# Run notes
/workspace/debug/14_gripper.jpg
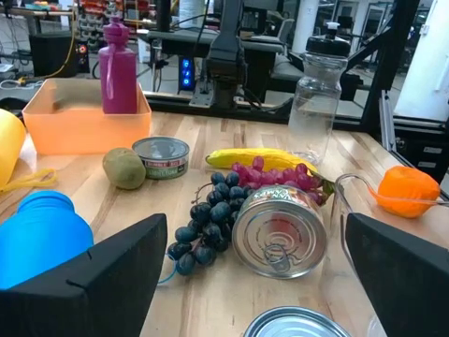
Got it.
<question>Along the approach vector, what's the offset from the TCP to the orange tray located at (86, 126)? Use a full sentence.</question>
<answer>Along the tool axis, the orange tray located at (86, 126) sits beyond the tool tip by 364 mm.</answer>
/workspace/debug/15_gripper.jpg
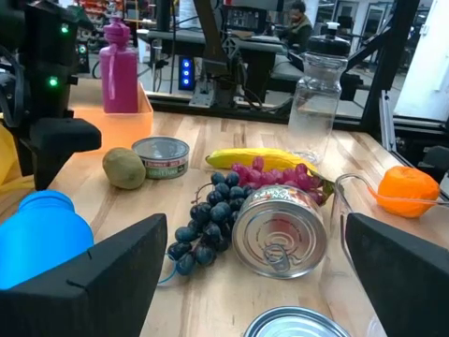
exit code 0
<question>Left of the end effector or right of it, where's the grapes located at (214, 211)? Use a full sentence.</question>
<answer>The grapes located at (214, 211) are positioned to the gripper's left.</answer>
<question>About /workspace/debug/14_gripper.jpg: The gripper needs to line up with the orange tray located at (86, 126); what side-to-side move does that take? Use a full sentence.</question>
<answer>The lateral offset of the orange tray located at (86, 126) from the gripper fingertips is 234 mm to the left.</answer>
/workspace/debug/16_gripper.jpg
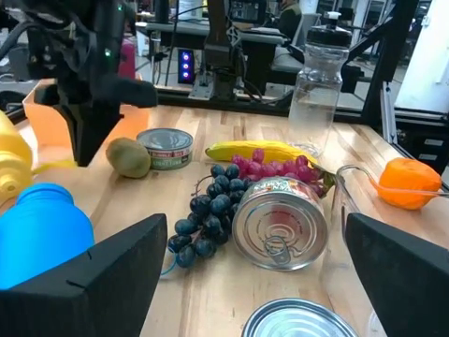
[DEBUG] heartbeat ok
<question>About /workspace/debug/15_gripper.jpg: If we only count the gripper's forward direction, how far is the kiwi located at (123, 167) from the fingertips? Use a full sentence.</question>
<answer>Along where the gripper points, the separation between its tips and the kiwi located at (123, 167) is 271 mm.</answer>
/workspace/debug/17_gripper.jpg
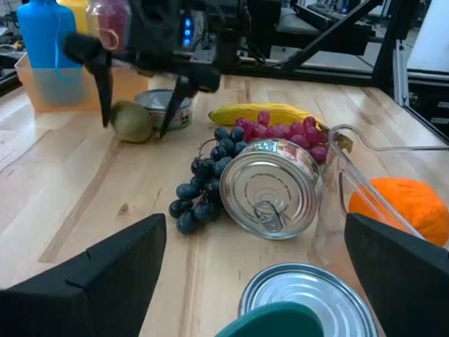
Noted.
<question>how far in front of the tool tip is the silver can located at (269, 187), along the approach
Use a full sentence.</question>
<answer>Along the gripper's pointing direction, the silver can located at (269, 187) lies ahead of the fingertips by 133 mm.</answer>
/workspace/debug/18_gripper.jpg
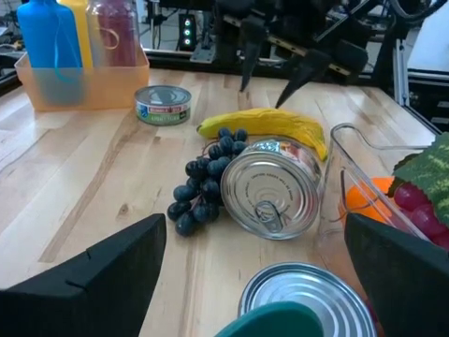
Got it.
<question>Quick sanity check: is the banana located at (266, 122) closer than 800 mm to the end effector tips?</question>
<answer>Yes.</answer>
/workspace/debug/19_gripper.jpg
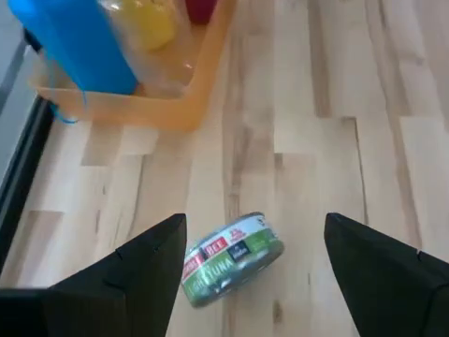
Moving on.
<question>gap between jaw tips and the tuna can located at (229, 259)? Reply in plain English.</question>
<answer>Straight-line range from the fingertips to the tuna can located at (229, 259): 102 mm.</answer>
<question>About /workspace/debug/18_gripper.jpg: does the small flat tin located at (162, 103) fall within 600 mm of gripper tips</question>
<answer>Yes.</answer>
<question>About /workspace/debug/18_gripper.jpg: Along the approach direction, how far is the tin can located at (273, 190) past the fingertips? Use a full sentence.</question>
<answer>Depth-wise, along the approach, the tin can located at (273, 190) lies in front of the fingers by 132 mm.</answer>
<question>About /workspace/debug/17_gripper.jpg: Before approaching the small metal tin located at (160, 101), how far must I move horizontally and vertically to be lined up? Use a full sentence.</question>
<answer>Aligning the claw with the small metal tin located at (160, 101) in the gripper frame takes 112 mm to the left and 2 mm up.</answer>
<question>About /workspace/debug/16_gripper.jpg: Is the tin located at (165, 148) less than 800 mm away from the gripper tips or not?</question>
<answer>Yes.</answer>
